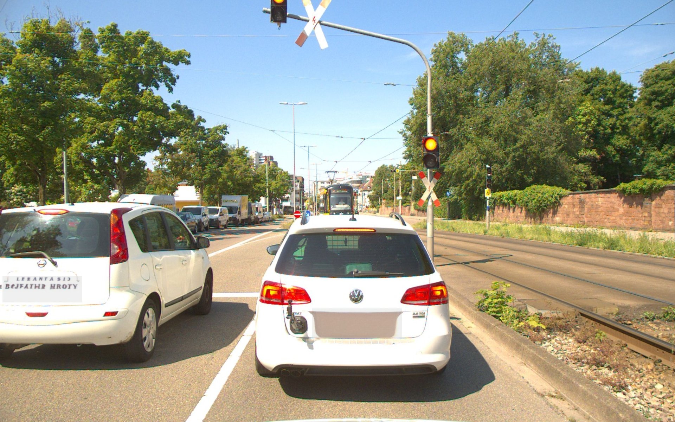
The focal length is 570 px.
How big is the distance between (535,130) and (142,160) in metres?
33.5

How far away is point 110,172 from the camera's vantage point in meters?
35.4

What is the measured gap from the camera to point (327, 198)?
4848 cm

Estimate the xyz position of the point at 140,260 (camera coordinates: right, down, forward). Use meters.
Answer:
(-1.98, 0.49, 5.53)

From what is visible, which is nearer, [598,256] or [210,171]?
[598,256]

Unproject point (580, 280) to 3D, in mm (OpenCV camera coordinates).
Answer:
(4444, 1298, 10596)

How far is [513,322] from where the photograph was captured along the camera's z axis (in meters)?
6.87

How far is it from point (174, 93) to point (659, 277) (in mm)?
31035

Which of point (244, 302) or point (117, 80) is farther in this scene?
point (117, 80)

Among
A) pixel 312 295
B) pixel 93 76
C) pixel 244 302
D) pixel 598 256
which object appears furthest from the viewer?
pixel 93 76

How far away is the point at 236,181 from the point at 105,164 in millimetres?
31756

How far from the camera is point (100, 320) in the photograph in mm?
5163

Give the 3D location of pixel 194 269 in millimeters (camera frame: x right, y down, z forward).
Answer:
(-1949, 776, 7430)

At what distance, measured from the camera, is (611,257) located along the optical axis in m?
15.4

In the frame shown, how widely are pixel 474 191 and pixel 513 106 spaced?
7.95 m

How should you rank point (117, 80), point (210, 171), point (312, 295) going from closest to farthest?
point (312, 295), point (117, 80), point (210, 171)

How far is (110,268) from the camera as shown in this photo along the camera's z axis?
5552 millimetres

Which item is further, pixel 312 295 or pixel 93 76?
pixel 93 76

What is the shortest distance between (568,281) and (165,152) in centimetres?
4024

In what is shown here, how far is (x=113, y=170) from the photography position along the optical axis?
1450 inches

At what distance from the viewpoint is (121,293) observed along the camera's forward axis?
5.27 metres

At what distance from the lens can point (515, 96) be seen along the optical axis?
4954 cm

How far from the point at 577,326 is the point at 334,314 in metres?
4.35
